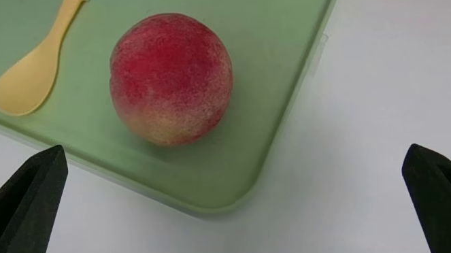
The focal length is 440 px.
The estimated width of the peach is 6.9 cm.
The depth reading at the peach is 22.8 cm.
